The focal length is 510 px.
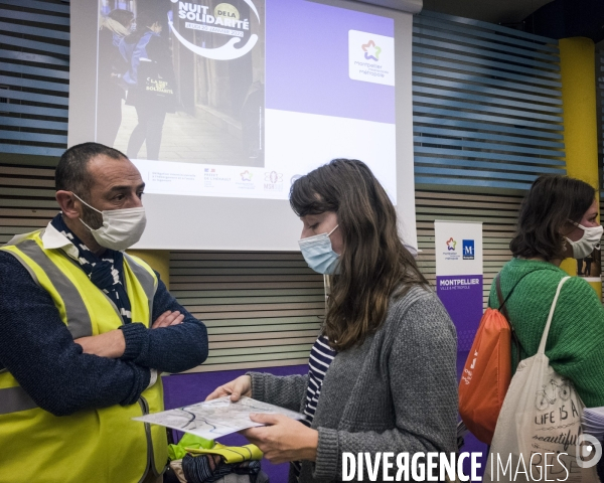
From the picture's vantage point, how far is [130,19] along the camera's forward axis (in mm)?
3711

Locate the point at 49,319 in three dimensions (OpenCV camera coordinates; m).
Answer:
(-0.75, 0.23, 1.50)

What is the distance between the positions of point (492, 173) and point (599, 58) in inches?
92.5

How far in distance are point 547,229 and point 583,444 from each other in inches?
30.1

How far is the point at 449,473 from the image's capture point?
121 cm

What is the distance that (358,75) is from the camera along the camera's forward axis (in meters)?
4.44

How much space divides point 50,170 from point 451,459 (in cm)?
386

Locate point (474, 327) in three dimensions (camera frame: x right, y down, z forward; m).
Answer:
(1.73, 0.86, 5.07)

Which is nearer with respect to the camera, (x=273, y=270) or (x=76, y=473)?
(x=76, y=473)

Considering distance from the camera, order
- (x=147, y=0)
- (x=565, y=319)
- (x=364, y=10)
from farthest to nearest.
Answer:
1. (x=364, y=10)
2. (x=147, y=0)
3. (x=565, y=319)

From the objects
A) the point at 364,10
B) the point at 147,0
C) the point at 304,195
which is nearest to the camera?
the point at 304,195

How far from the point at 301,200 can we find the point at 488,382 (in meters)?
1.01

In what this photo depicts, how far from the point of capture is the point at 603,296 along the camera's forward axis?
20.6ft

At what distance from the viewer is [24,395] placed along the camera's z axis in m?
1.50

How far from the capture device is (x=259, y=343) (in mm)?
4785

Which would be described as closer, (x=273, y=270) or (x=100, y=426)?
(x=100, y=426)

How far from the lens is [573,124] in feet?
19.6

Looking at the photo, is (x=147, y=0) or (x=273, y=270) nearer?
(x=147, y=0)

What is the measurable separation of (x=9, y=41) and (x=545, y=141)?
18.0ft

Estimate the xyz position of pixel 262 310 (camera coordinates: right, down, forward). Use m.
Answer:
(-0.38, 0.66, 4.84)

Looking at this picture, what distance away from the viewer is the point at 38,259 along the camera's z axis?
1577mm

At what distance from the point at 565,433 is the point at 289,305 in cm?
343

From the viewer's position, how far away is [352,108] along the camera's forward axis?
4395 mm
